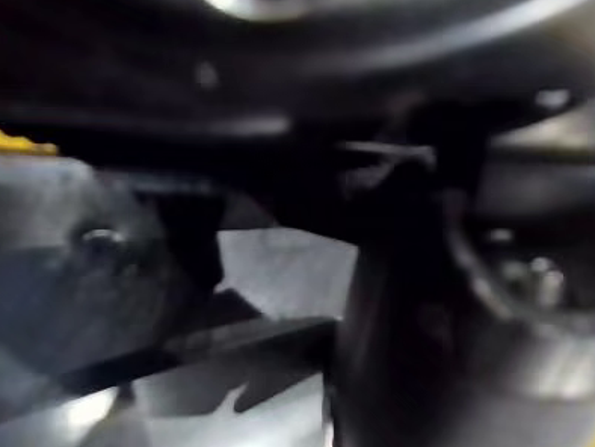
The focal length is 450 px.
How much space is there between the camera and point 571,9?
0.05 m

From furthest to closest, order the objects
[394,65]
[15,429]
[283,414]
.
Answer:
1. [283,414]
2. [15,429]
3. [394,65]

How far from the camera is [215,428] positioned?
94 millimetres

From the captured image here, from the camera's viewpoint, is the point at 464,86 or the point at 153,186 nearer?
the point at 464,86

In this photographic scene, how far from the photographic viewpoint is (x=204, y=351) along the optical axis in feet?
0.29

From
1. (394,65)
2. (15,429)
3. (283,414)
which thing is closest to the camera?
(394,65)

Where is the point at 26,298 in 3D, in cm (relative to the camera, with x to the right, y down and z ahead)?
(-4.5, 1.2, 7.1)

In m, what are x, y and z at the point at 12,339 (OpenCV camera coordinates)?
(-0.048, 0.019, 0.071)

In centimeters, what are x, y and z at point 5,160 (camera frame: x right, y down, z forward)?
(-4.3, -0.9, 6.5)

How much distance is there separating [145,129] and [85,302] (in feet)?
0.12

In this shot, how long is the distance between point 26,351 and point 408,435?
0.06m

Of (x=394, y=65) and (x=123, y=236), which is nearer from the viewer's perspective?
(x=394, y=65)

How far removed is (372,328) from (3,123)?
0.192 ft

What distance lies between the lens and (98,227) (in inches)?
2.91

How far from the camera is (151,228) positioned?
78 mm

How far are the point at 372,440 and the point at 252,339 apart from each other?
3.4 cm

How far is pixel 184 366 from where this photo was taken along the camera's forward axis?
8.6cm

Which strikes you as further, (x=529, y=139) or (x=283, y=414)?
(x=283, y=414)

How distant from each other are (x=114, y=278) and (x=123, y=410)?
0.03 meters

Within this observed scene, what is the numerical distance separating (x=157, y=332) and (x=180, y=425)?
23 millimetres

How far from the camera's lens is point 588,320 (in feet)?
0.16

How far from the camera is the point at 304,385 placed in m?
0.10

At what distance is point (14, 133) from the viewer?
0.06 metres
